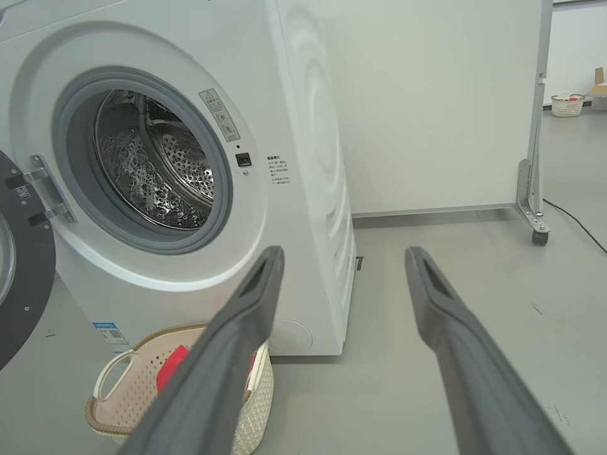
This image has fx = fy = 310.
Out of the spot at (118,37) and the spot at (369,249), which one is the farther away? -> The spot at (369,249) is more distant.
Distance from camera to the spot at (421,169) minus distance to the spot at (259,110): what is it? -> I'd say 62.6 centimeters.
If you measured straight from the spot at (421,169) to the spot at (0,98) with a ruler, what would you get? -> About 108.8 centimeters, straight-line.
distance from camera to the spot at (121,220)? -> It's 66.5 centimeters away.
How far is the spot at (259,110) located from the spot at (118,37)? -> 23.4 centimeters or so.
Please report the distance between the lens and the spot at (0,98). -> 56.2 centimeters from the camera.
